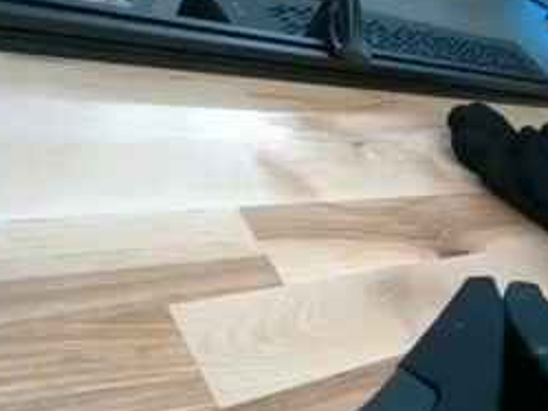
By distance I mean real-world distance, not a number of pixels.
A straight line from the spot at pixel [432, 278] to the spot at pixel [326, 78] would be 0.159 m long.
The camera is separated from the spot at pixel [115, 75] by 0.355 m.
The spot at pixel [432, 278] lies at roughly 0.341 m from the camera.
